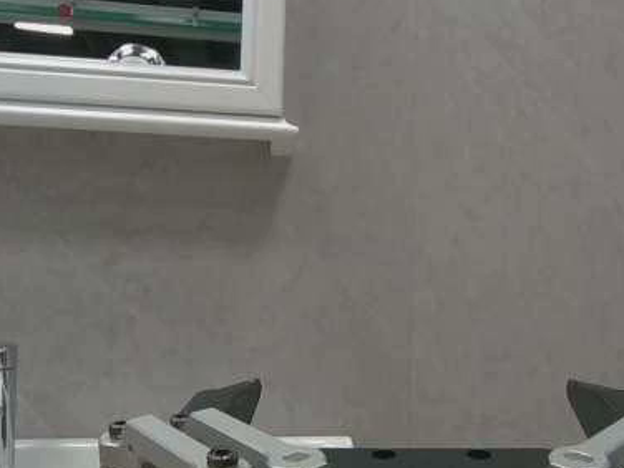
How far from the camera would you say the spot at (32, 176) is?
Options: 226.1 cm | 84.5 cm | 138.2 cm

84.5 cm

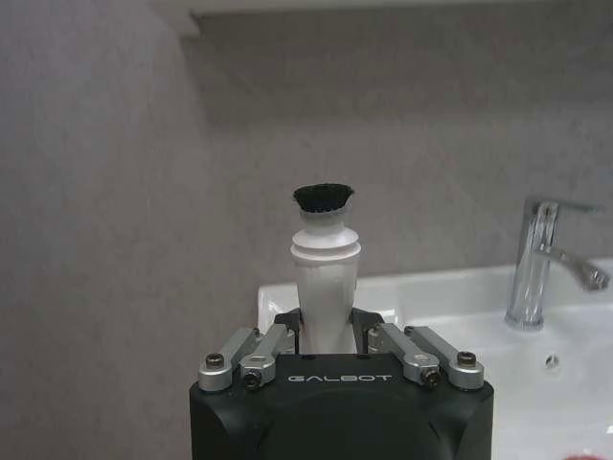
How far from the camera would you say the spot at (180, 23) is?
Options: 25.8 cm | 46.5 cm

46.5 cm

